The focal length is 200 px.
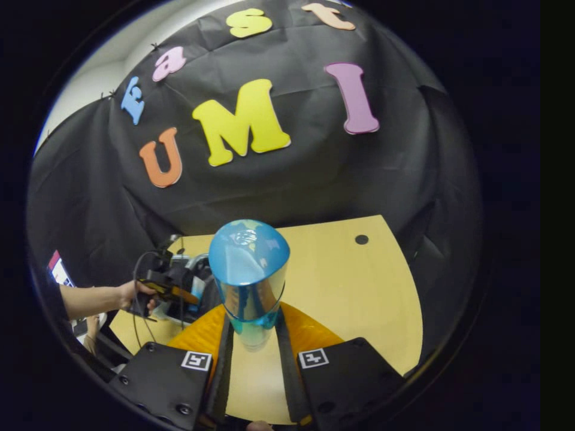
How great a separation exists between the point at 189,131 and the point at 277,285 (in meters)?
0.902

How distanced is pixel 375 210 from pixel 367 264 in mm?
333

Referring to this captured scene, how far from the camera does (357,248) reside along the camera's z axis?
0.641 meters

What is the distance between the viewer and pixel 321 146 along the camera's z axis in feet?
2.113

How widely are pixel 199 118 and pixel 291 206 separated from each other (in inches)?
23.85

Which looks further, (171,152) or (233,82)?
(171,152)

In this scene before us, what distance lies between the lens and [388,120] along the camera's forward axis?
578 mm

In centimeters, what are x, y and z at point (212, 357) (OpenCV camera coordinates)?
(-3.2, 8.0, 6.1)

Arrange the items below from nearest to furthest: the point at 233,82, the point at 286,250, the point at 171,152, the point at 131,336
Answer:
the point at 286,250 < the point at 131,336 < the point at 233,82 < the point at 171,152

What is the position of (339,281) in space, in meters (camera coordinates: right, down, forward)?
(0.165, 0.221, 0.524)

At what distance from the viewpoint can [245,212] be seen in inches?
34.11

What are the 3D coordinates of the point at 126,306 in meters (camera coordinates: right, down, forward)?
(-0.387, 0.264, 0.284)

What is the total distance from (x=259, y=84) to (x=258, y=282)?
76.8 cm

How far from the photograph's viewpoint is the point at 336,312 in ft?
1.380

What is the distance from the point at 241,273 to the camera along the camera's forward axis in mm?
68

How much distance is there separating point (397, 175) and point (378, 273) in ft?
1.542

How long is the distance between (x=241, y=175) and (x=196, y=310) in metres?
0.609

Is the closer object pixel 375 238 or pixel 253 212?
pixel 375 238

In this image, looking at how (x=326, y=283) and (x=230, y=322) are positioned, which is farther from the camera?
(x=326, y=283)

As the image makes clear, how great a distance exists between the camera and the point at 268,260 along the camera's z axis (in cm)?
7.4

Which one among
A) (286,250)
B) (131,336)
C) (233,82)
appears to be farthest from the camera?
(233,82)

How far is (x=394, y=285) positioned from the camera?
0.450 metres

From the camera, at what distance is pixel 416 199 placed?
73.7cm
